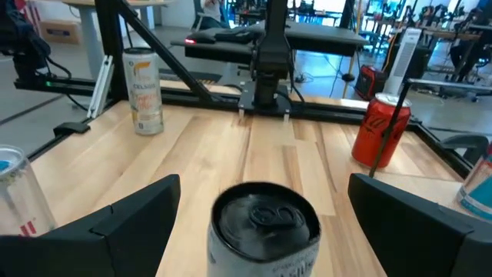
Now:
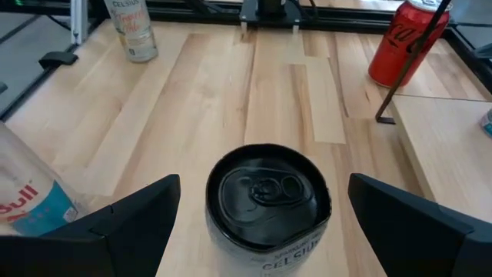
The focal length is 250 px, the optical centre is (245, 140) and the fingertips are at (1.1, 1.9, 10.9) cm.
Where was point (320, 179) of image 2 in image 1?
[311, 209]
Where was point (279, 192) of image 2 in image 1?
[275, 217]
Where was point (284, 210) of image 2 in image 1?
[280, 231]
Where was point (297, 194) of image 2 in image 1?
[291, 219]
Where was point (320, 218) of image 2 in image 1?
[313, 236]
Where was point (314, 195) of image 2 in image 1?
[305, 223]
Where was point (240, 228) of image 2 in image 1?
[240, 242]
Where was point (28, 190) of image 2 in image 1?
[28, 227]
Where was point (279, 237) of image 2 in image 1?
[275, 252]
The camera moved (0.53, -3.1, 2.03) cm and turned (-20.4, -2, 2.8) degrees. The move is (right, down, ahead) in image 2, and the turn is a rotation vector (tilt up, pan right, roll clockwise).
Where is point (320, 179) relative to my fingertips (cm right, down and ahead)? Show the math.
Same point in image 1: (311, 209)
Lens distortion: small
With the camera's turn undone = (311, 209) rotated by (20.4, 2, -2.8) degrees = (319, 115)
Disparity in y = 115 - 179 = -64 px
Pixels from centre = 115 - 140 = -25 px
Depth = (focal length · move down - pixels from centre · move ahead) / disparity = (250 · (-3.1) - (-25) · 2.03) / (-64) = (-775 - (-50.75)) / (-64) = -724.25 / (-64) = 11.3 cm
Right of the camera = (x - centre x) · depth / focal length = (320 - 245) · 11.3 / 250 = 3.4 cm
Down from the camera = (y - centre y) · depth / focal length = (179 - 140) · 11.3 / 250 = 1.8 cm
From the fingertips = (right, down, depth) - fingertips = (3.4, 1.8, 11.3) - (1.1, 1.9, 10.9) = (2.3, -0.1, 0.4) cm
Is that point where the fingertips would close? maybe
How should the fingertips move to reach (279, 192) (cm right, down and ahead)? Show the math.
Same point in image 1: (275, 217)
Lens distortion: small
With the camera's turn undone = (275, 217) rotated by (20.4, 2, -2.8) degrees = (284, 124)
Disparity in y = 124 - 192 = -68 px
Pixels from centre = 124 - 140 = -16 px
Depth = (focal length · move down - pixels from centre · move ahead) / disparity = (250 · (-3.1) - (-16) · 2.03) / (-68) = (-775 - (-32.48)) / (-68) = -742.52 / (-68) = 10.9 cm
Right of the camera = (x - centre x) · depth / focal length = (279 - 245) · 10.9 / 250 = 1.5 cm
Down from the camera = (y - centre y) · depth / focal length = (192 - 140) · 10.9 / 250 = 2.3 cm
From the fingertips = (right, down, depth) - fingertips = (1.5, 2.3, 10.9) - (1.1, 1.9, 10.9) = (0.4, 0.4, 0.0) cm
Is that point where the fingertips would close? yes
